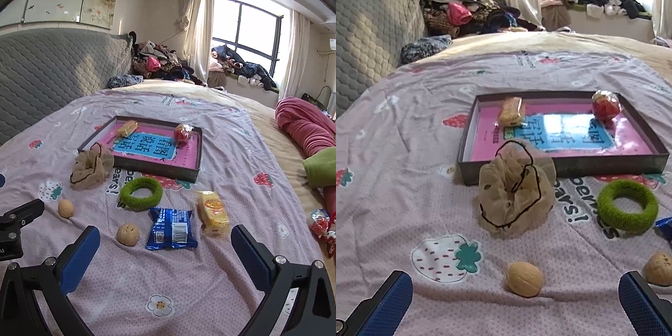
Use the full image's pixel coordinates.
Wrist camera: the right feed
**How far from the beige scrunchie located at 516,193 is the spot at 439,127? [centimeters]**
25.8 centimeters.

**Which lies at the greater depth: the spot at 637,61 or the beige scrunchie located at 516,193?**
The spot at 637,61.

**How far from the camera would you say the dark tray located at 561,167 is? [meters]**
0.319 meters.

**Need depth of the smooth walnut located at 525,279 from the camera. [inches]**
7.6 inches.

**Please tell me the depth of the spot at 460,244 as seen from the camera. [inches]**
9.8 inches.

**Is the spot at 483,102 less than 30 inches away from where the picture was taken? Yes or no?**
Yes.

